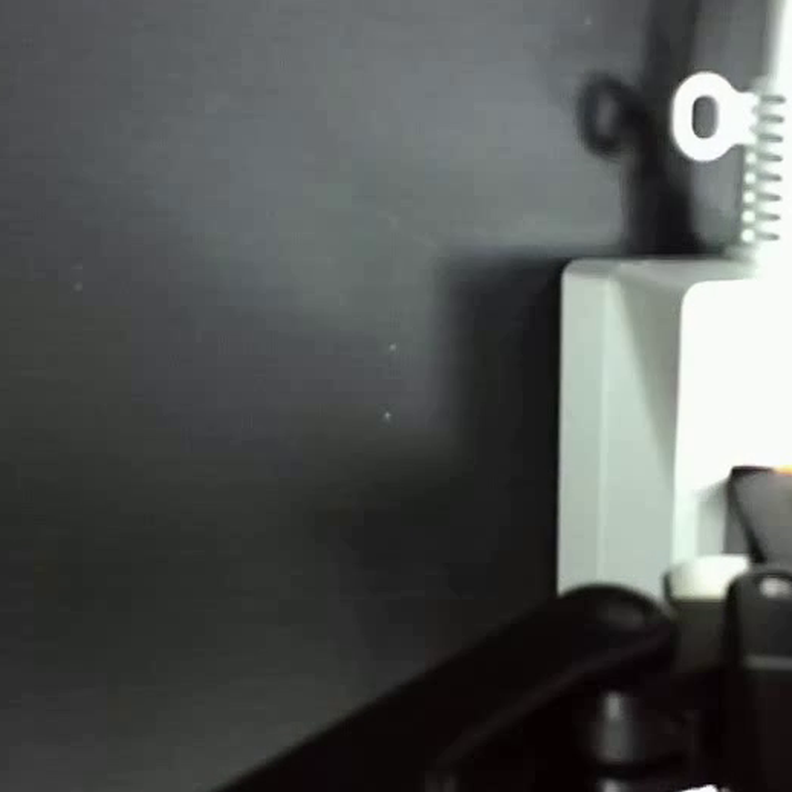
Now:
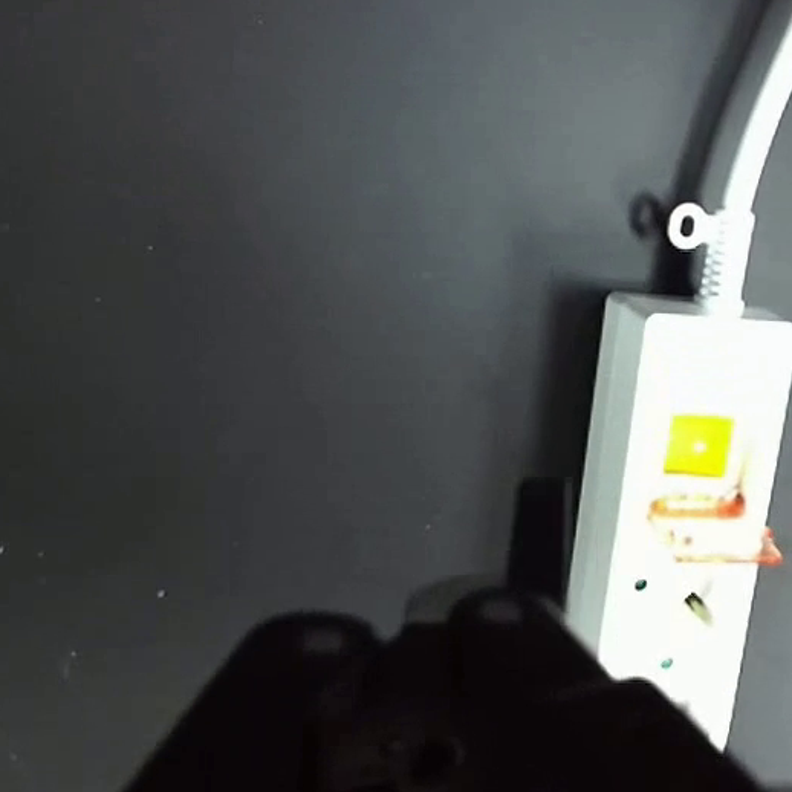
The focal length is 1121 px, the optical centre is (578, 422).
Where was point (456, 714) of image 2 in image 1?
on the gripper
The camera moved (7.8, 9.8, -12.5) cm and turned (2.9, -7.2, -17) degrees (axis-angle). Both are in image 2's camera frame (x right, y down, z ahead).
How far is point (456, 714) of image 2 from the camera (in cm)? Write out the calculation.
In image 1: it moves with the camera, so can't triangulate
Depth ≈ 11.3 cm
